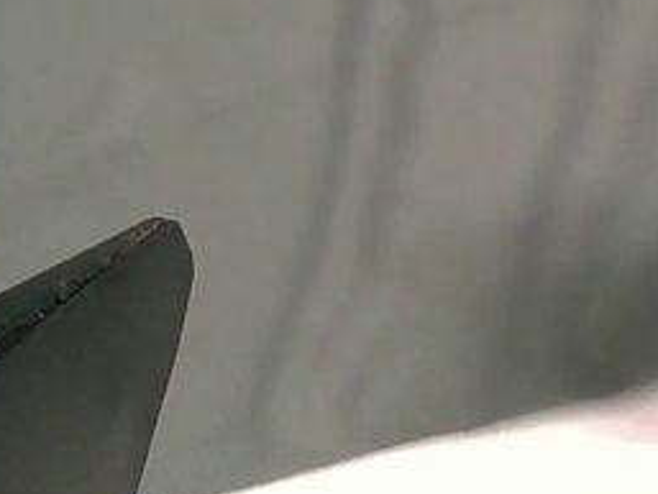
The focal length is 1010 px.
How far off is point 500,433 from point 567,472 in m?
0.02

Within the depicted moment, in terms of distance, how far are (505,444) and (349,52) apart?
0.333 ft

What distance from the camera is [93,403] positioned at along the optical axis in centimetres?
12.5

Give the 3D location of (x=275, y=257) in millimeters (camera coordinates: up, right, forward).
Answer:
(-2, -13, 262)

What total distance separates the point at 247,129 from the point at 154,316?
12.0cm

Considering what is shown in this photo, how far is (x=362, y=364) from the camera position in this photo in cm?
25.7

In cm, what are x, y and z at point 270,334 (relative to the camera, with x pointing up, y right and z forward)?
(-2.2, -1.4, 26.8)

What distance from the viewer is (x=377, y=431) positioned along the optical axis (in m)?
0.26

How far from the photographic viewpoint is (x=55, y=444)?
0.12 metres

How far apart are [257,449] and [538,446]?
78mm

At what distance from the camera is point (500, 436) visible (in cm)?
24.4

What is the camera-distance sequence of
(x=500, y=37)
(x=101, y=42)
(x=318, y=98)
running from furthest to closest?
(x=101, y=42), (x=318, y=98), (x=500, y=37)

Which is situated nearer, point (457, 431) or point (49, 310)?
point (49, 310)

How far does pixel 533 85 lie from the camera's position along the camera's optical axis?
0.726ft

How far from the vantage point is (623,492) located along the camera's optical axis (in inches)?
9.15

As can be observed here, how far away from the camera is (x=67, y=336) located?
0.12m

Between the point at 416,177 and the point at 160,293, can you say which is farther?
the point at 416,177

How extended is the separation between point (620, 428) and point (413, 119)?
0.09m

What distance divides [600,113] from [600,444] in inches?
3.04

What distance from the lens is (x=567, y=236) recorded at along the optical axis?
22.5cm

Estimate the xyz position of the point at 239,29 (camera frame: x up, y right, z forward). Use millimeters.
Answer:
(55, -22, 254)

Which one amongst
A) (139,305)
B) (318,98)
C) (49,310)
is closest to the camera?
(49,310)

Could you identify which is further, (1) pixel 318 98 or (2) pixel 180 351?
(2) pixel 180 351
